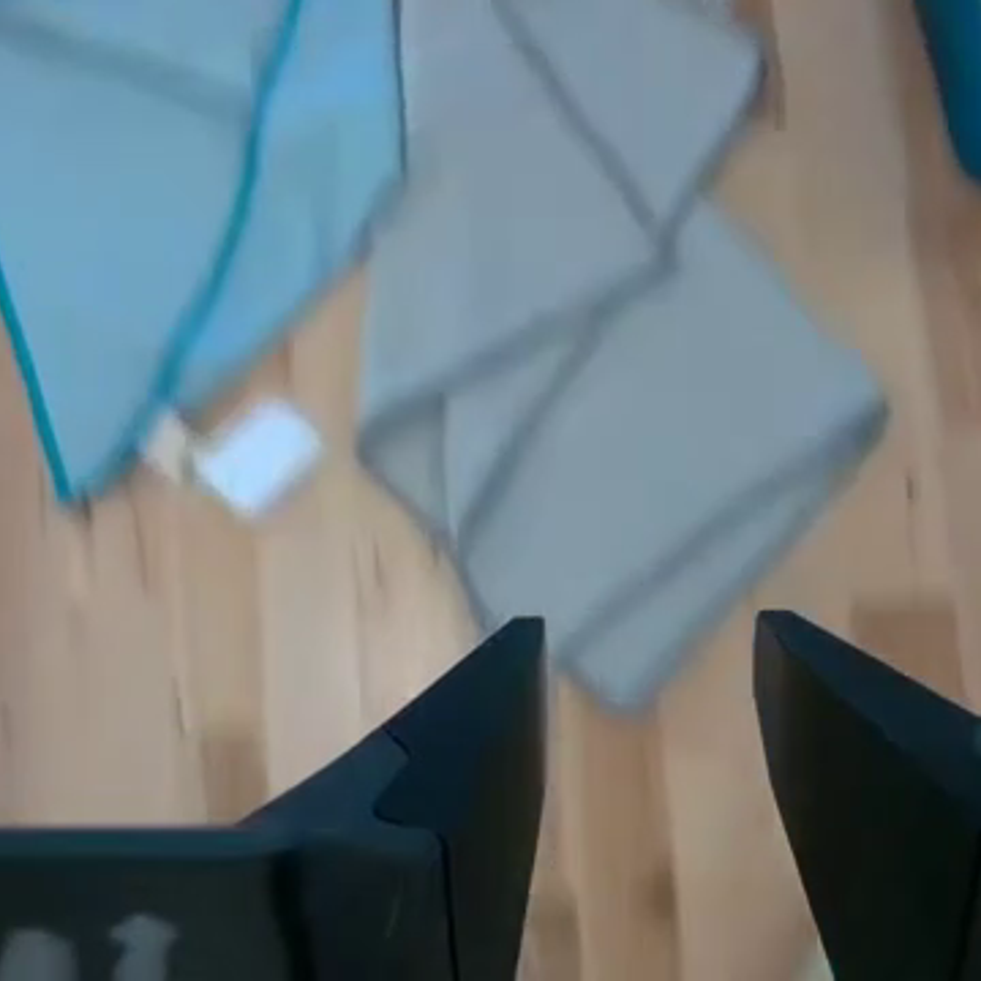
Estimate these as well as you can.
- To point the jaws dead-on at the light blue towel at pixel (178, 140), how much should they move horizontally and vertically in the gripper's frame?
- To center the light blue towel at pixel (178, 140) on the tool axis, the gripper moves 19.9 centimeters left and 7.4 centimeters up.
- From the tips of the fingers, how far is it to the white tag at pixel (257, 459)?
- The distance from the fingertips to the white tag at pixel (257, 459) is 33.3 centimeters.
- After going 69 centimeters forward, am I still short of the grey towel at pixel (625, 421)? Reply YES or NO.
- NO
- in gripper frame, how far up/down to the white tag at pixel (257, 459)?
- The gripper's vertical error to the white tag at pixel (257, 459), expressed in its own frame, is 6.5 centimeters down.
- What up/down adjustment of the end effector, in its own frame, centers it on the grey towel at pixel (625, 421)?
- The up/down offset of the grey towel at pixel (625, 421) from the tool axis, in the tool frame, is 4.8 centimeters down.
